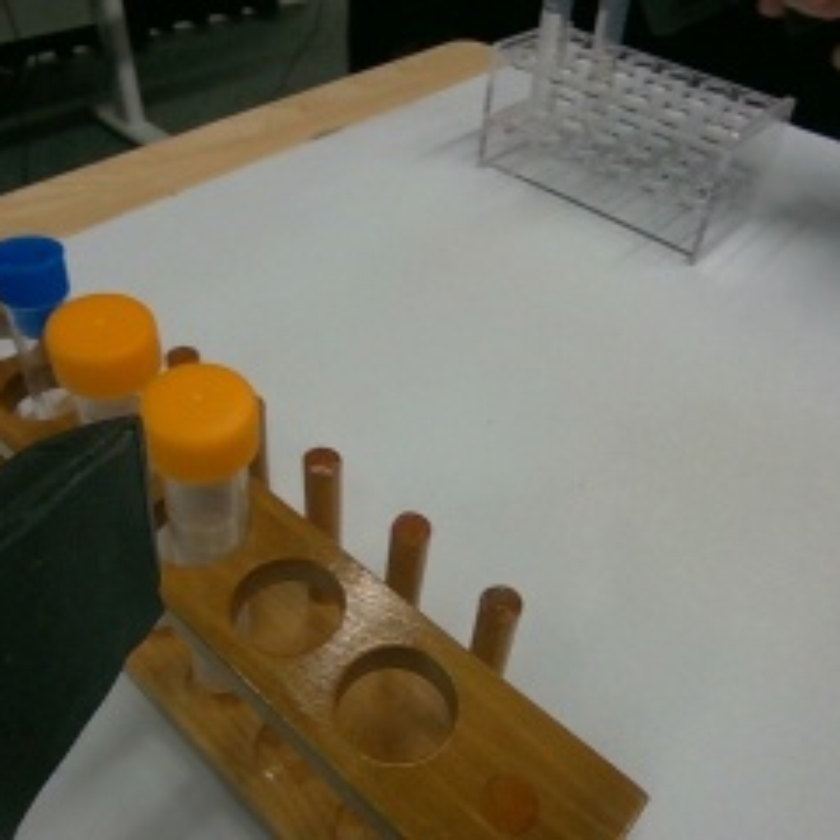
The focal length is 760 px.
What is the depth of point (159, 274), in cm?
37.2
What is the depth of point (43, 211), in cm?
44.0
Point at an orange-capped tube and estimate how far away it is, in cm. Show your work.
Position in the image: (103, 337)
Opposite edges: (55, 367), (160, 341)
Size in the image = √((160 - 55)² + (367 - 341)²) = 108 px
True size ≈ 2.0 cm
Depth = focal length · true size / size in the image = 760 · 2.0 / 108 = 14.1 cm
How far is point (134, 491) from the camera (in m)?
0.08
